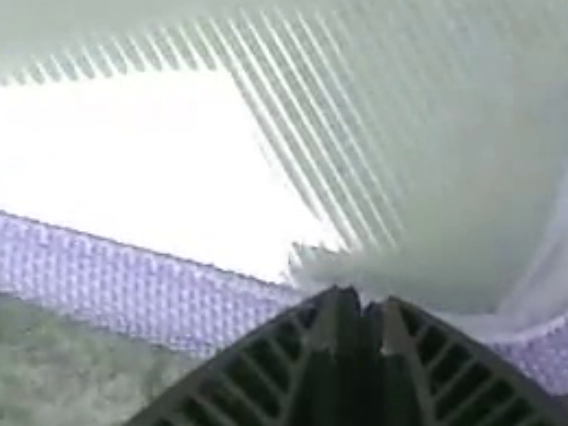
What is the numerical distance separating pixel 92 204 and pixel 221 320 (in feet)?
0.085

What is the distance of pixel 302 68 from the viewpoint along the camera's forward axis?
0.477 ft

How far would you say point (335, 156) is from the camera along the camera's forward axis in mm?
143

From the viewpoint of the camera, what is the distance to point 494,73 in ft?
0.461

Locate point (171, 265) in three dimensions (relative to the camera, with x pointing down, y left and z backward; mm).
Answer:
(7, 15, -142)

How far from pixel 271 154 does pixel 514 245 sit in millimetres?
37

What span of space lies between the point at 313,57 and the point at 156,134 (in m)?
0.025

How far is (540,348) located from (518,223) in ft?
0.063

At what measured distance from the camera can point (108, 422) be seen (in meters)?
0.144

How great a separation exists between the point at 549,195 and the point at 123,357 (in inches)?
2.53

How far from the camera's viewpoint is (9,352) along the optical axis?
0.148 m

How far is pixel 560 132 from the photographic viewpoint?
0.138 meters

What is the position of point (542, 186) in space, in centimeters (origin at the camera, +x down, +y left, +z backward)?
(-0.4, -3.7, -13.7)

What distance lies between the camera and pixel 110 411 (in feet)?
0.474

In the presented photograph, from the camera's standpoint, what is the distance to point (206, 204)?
5.73 inches

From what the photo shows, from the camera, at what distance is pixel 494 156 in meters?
0.139

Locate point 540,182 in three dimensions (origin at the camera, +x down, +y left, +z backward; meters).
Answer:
(-0.004, -0.037, -0.138)
